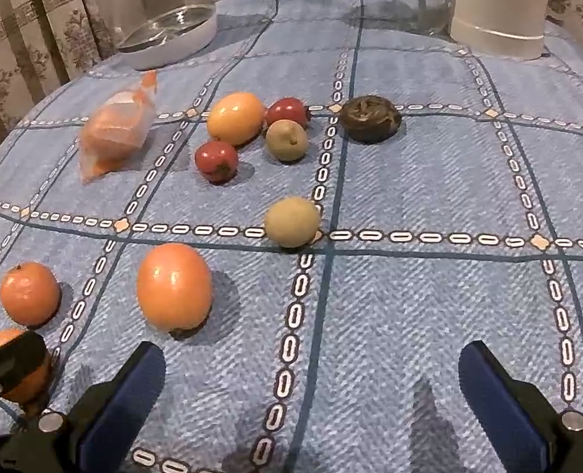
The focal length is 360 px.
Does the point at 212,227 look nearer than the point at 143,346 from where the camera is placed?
No

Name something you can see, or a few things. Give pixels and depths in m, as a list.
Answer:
- blue tablecloth (430, 270): 0.166 m

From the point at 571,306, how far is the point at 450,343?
68 mm

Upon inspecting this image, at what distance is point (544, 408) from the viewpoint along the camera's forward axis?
64 mm

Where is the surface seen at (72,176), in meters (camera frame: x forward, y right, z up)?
(0.277, -0.194, 0.053)

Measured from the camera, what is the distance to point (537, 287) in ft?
0.480

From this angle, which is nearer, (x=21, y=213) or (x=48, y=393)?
(x=48, y=393)

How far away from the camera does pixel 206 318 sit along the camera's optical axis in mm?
170

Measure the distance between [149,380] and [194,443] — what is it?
4.8 centimetres

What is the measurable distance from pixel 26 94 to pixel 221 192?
2.749 feet

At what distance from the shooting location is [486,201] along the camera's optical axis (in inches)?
7.39

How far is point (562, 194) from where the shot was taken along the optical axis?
181 millimetres

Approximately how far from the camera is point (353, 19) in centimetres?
42.4

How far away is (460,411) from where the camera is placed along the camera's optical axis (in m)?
0.120

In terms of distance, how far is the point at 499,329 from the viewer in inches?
5.46

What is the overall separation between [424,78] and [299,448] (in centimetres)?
29.6

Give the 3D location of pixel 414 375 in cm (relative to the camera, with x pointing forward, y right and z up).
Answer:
(13.5, 5.0, -5.7)

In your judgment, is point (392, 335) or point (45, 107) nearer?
point (392, 335)
